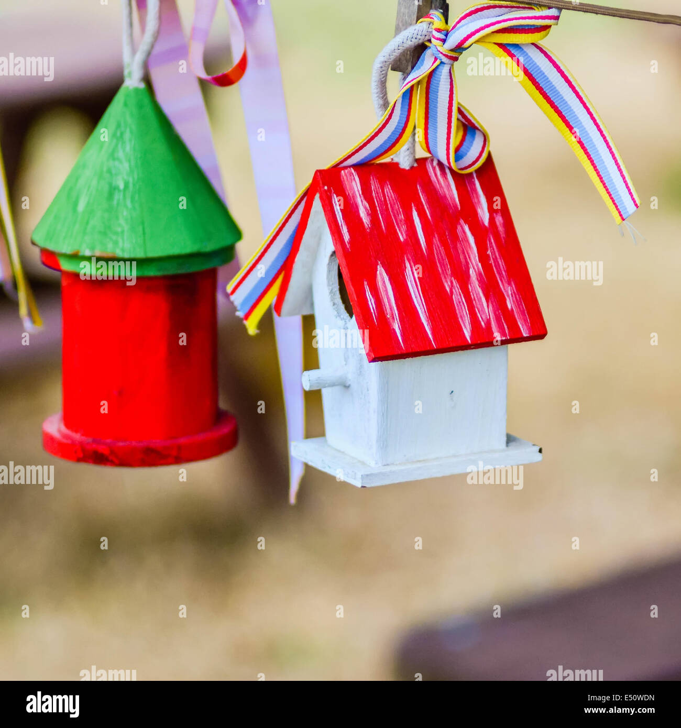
The width of the red roof near (426,257) is 0.071 m.
A grasp on the green conical roof near (138,195) requires a jaw opening of about 0.059 m.
The length of the red cylindrical birdhouse near (138,296) is about 0.124 m.
